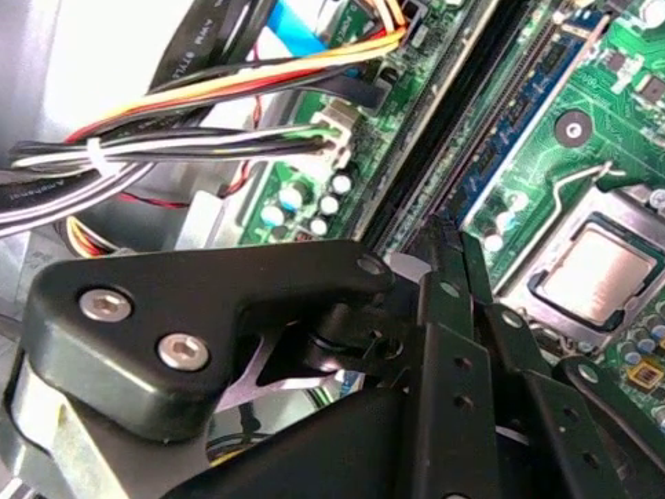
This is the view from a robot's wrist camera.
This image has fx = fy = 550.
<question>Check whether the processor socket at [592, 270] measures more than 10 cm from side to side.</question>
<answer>no</answer>
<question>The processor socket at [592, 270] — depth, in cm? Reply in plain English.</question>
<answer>The distance from the camera to the processor socket at [592, 270] is 19.4 cm.</answer>
